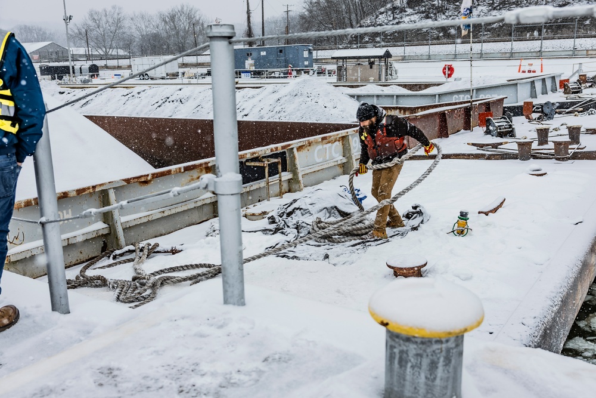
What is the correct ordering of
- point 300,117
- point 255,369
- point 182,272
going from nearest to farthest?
point 255,369 < point 182,272 < point 300,117

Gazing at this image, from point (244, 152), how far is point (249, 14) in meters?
58.1

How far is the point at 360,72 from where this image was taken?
33.1 metres

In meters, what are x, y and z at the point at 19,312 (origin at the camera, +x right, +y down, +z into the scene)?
(-1.76, 0.72, 3.20)

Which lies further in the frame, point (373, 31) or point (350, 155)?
point (350, 155)

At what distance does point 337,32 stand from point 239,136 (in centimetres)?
1144

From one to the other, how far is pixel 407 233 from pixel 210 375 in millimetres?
4574

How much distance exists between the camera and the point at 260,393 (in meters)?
2.03

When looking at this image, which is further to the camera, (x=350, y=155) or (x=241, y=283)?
(x=350, y=155)

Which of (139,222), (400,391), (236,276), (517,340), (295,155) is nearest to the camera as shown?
(400,391)

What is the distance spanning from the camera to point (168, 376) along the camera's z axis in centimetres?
214

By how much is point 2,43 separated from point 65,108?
9.53m

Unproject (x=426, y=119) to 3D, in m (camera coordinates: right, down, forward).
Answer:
(3.59, -2.22, 14.16)

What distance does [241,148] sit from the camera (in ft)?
44.5

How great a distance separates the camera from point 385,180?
643cm

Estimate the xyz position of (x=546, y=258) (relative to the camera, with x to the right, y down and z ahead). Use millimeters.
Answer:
(2486, 597, 5066)

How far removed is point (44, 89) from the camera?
3209 cm

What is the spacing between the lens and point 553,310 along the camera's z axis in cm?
404

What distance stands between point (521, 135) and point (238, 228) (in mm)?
13456

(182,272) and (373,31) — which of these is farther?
(182,272)

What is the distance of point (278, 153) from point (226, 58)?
22.6 feet

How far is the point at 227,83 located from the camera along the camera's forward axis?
8.05 ft

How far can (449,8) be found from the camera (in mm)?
72188
